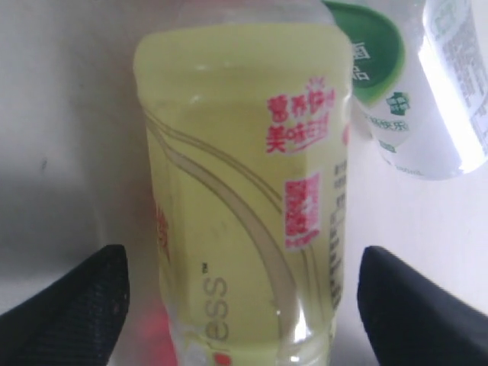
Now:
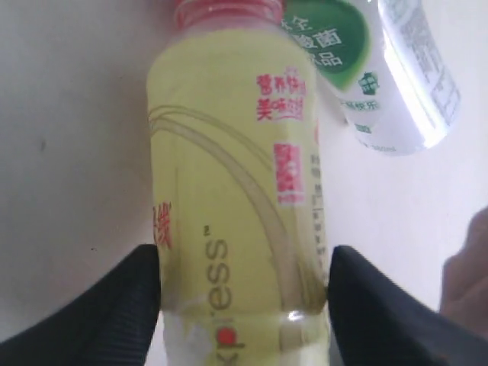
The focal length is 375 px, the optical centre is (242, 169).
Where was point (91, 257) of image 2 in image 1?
hidden
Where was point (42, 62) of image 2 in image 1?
[52, 67]
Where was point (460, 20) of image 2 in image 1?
out of view
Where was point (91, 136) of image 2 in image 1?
[106, 154]
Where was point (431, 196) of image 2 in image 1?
[455, 215]
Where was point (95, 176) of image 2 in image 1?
[108, 199]
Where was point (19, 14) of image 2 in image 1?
[27, 11]
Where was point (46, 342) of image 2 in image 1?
on the gripper
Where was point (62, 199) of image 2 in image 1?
[69, 225]
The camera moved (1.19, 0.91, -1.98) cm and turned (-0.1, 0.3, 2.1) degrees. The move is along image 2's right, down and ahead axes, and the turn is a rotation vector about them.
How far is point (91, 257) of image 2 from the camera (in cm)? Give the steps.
In image 1: hidden, so can't triangulate
Estimated depth ≈ 15.7 cm
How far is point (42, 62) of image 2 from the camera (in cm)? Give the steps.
In image 1: (52, 67)
Lens distortion: small
With the camera's turn undone = (52, 67) rotated by (0.1, -0.3, -2.1) degrees = (46, 73)
Parallax in y = 73 - 62 = 11 px
Pixels from centre = 73 - 169 = -96 px
Depth = (focal length * move down - pixels from centre * move ahead) / parallax = (375 * 0.91 - (-96) * (-1.98)) / 11 = (341.25 - 190.08) / 11 = 151.17 / 11 = 13.7 cm
